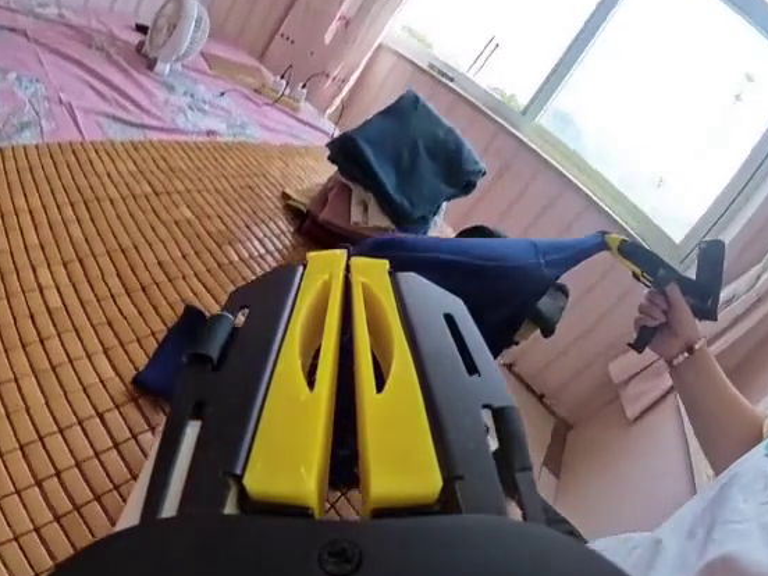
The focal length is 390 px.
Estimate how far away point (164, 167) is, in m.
0.714
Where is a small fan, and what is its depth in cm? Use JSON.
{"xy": [181, 27], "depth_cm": 96.0}
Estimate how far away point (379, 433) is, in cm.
6.9
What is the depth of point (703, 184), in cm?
128.5
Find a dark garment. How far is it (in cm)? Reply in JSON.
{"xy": [408, 156], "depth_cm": 75.6}
